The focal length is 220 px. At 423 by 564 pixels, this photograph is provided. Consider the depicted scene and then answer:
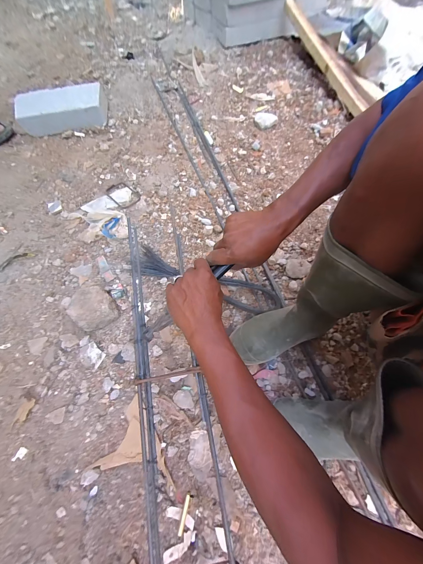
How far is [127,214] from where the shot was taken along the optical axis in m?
0.68

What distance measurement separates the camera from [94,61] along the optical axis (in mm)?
1051

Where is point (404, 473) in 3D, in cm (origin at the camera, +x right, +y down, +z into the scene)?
(14.3, 14.1, 16.1)

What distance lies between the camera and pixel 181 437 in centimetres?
45.4

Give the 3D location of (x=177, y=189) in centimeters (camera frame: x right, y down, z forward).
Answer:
(-11.6, -31.3, 73.5)

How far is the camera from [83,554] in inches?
14.81

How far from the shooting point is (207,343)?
29.0cm

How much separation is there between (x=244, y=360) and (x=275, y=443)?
265 millimetres

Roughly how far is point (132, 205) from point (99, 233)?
0.14 m

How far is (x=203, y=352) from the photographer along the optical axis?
287 mm

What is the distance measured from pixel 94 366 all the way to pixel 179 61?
1.36 m

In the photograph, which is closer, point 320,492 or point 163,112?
point 320,492

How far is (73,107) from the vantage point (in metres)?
0.78

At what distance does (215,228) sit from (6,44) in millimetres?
1546

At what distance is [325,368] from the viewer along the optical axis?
0.52m

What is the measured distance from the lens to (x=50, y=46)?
1.11 meters

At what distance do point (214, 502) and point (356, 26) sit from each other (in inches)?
62.05

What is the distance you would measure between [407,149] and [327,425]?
1.432 feet

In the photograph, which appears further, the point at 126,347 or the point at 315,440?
the point at 126,347

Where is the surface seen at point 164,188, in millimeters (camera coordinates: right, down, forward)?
(-160, -315, 736)

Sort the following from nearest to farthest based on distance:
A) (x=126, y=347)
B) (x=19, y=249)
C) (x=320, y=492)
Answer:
(x=320, y=492), (x=126, y=347), (x=19, y=249)

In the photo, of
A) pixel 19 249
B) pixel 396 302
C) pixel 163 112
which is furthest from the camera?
pixel 163 112

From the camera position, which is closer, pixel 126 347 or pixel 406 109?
pixel 406 109
